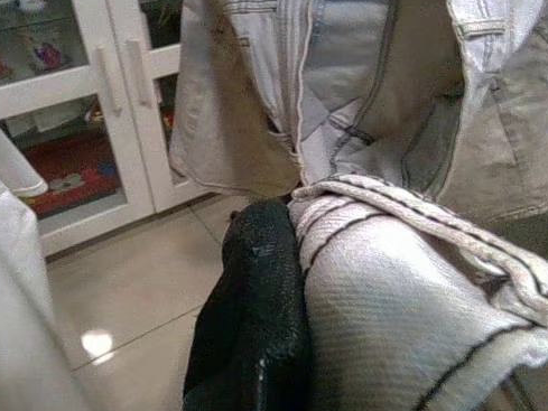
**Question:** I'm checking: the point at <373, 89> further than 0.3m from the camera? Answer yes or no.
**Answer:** yes

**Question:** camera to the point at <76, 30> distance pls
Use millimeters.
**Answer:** 919mm.

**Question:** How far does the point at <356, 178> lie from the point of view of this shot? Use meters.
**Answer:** I'd estimate 0.083m.

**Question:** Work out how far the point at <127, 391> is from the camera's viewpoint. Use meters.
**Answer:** 0.913m, roughly.

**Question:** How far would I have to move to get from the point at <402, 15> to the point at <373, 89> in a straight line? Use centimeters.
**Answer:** Somewhere around 8.9cm.

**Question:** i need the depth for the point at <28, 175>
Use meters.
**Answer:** 0.521m or so.

